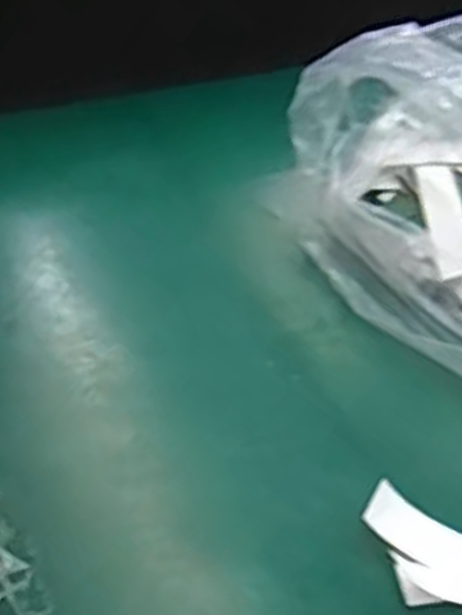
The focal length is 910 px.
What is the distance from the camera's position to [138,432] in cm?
55.8

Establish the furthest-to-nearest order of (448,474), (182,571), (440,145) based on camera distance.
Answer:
(440,145), (448,474), (182,571)

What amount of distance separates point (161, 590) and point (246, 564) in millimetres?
47

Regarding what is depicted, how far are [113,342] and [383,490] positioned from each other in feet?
0.76

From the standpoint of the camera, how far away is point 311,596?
46.2 centimetres

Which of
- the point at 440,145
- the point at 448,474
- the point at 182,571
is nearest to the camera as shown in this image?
the point at 182,571

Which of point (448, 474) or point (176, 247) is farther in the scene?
point (176, 247)

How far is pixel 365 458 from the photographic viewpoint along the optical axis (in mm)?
530

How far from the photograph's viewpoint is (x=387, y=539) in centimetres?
45.9

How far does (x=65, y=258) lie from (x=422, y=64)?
0.942ft

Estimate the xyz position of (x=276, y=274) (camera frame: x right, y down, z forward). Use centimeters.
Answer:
(3.2, -2.2, 65.9)

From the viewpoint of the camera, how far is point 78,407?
573 mm

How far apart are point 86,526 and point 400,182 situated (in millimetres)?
352

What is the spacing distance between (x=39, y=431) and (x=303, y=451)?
6.45 inches

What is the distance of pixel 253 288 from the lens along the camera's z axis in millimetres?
654

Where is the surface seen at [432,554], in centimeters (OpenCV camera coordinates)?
(10.2, 12.6, 46.0)

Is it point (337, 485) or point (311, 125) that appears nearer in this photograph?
point (337, 485)

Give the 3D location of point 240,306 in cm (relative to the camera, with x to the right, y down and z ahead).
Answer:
(0.7, 0.0, 63.9)

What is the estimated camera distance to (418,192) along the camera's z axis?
66.3 centimetres

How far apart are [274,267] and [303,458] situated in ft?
0.58

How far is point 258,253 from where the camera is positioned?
677 mm

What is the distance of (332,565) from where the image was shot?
47.5cm
